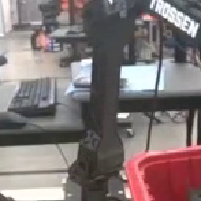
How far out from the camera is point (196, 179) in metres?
0.618

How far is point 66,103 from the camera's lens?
1439 mm

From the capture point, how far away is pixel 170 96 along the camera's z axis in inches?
53.89

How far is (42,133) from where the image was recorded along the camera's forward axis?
1.233 m

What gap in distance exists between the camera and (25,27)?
16.994ft

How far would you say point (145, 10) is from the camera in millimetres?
666

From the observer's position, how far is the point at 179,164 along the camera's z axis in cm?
61.3

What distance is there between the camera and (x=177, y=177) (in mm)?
615
